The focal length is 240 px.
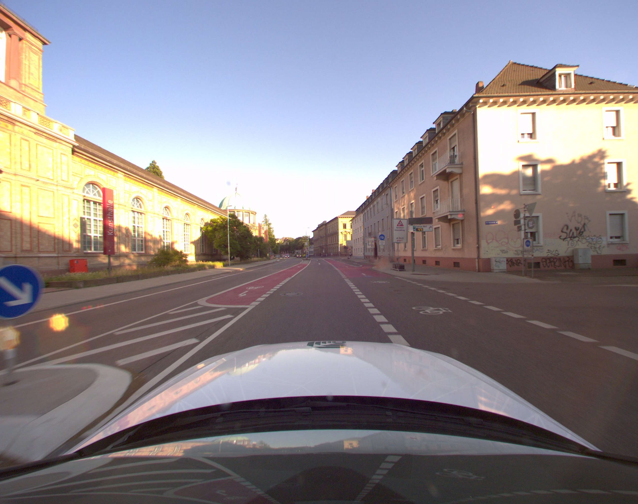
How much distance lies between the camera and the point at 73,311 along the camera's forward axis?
7571 mm

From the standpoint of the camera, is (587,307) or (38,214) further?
(38,214)

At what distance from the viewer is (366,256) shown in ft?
180

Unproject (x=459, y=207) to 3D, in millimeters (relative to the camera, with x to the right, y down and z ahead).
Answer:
(10352, -3245, 18127)

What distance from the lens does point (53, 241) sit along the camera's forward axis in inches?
616

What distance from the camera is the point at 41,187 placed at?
1509 centimetres

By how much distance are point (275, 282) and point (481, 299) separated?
9.48m

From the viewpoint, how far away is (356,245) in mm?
66818

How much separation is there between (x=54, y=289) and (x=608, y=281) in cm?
2679

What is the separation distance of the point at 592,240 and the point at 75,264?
34489mm

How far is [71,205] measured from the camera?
16.7 metres

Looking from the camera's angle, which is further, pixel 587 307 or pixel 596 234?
pixel 596 234

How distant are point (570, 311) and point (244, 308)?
27.2 ft

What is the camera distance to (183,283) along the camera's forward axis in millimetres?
14921

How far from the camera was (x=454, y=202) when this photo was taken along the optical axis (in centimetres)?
1888

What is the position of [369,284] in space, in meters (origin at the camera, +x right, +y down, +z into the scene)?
(2.20, 1.59, 11.48)

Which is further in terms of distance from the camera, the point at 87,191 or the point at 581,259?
the point at 87,191

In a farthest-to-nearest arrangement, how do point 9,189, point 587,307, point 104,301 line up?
point 9,189 → point 104,301 → point 587,307

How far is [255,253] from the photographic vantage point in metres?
65.7

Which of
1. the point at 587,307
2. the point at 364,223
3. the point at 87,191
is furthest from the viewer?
the point at 364,223

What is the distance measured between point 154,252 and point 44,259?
7.41 meters

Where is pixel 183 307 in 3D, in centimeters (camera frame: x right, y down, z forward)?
(-431, 173, 736)

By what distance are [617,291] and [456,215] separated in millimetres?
9808
